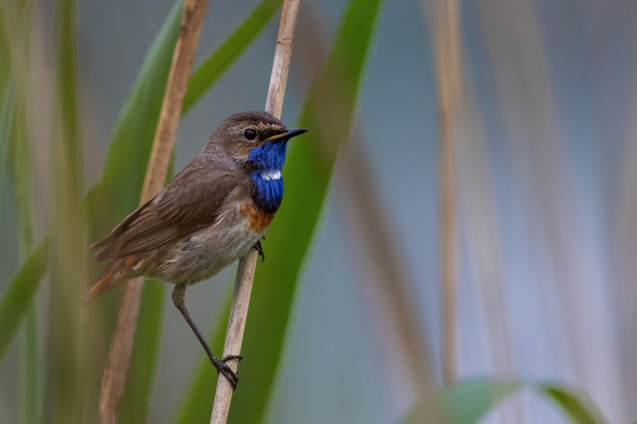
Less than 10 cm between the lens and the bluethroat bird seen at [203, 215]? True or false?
false
